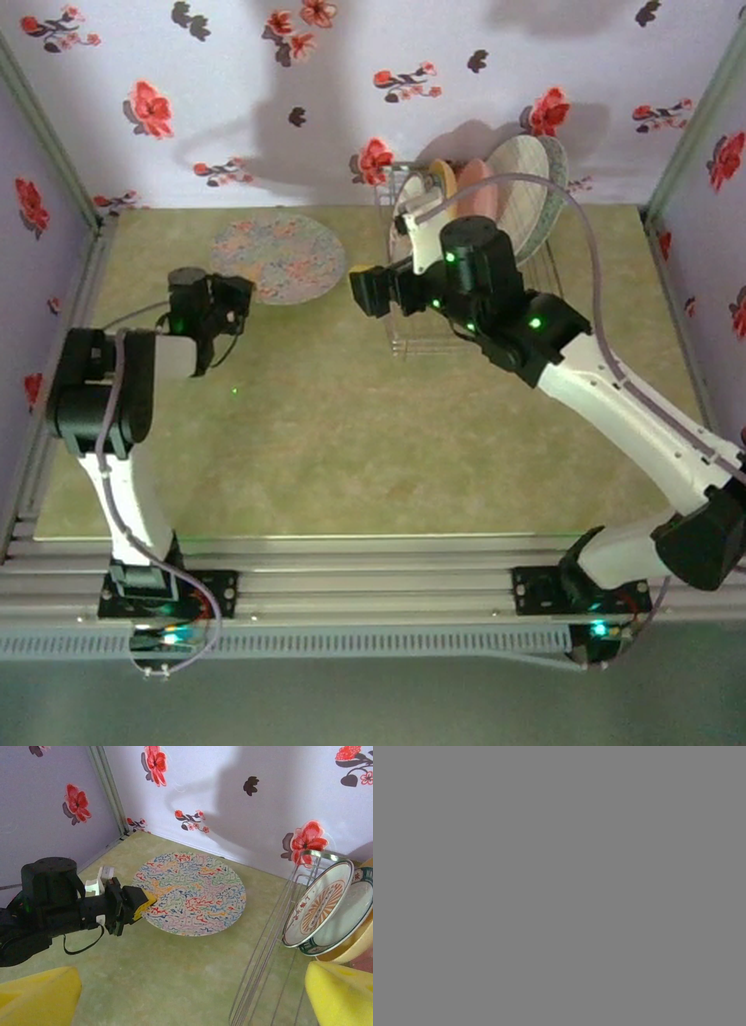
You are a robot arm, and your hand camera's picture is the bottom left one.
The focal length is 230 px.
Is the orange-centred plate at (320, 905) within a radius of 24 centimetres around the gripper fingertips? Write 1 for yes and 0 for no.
0
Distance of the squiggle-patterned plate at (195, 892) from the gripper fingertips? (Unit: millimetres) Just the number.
416
